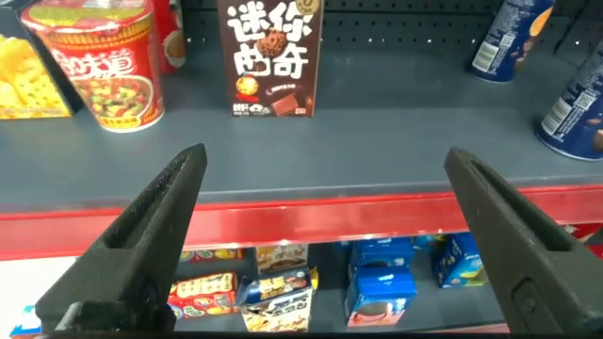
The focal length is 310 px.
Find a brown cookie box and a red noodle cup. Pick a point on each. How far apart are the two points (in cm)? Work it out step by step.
Brown cookie box: at (270, 28), depth: about 26.2 cm
Red noodle cup: at (95, 32), depth: about 22.8 cm
Difference across the image: about 13.0 cm
Depth difference = 26.2 - 22.8 = 3.4 cm
Total distance = sqrt(difference across the image^2 + depth difference^2) = sqrt(13.0^2 + 3.4^2) = 13.4 cm
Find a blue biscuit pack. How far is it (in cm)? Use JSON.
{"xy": [382, 291], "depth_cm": 49.7}
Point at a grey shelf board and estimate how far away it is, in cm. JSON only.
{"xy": [405, 107], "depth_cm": 34.5}
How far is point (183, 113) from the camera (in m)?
0.323
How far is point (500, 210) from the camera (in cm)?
9.0
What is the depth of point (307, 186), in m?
0.248
